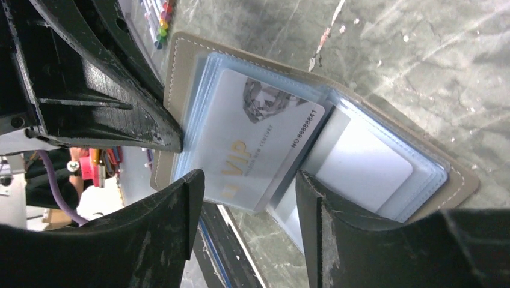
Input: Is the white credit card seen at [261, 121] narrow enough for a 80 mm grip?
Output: Yes.
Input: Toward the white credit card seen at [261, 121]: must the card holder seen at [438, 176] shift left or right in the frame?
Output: Left.
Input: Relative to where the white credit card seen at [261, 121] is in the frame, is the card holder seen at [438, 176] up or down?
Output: Down.
